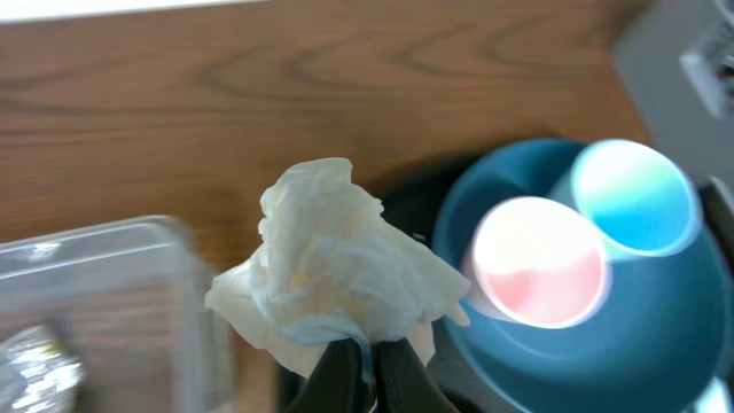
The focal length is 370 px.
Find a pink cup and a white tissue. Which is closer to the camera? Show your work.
Pink cup: at (533, 265), depth: about 23.9 cm
White tissue: at (325, 294), depth: about 8.3 cm
Comparison: 8.3 < 23.9
Answer: white tissue
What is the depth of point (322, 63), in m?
0.372
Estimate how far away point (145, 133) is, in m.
0.340
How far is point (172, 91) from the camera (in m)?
0.358
